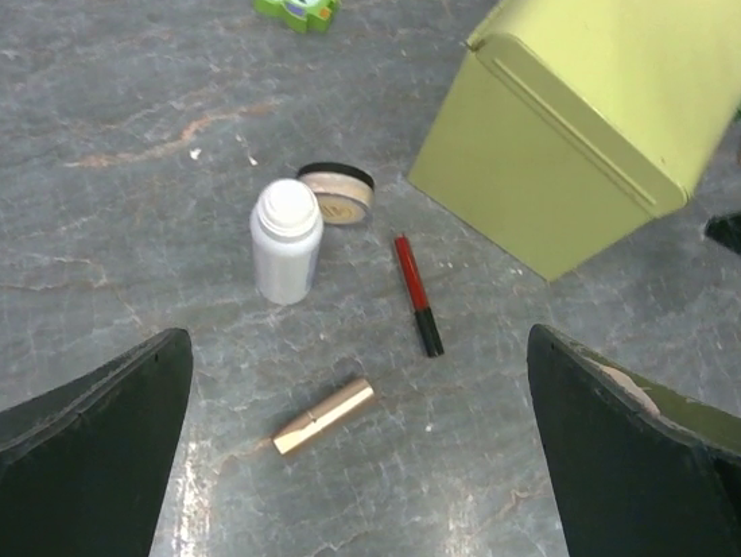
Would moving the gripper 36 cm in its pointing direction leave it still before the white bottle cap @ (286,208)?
no
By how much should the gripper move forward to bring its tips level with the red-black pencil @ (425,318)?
Something like 0.178 m.
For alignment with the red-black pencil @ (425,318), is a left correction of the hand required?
no
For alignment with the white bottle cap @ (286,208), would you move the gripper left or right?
Left, judging by the image.
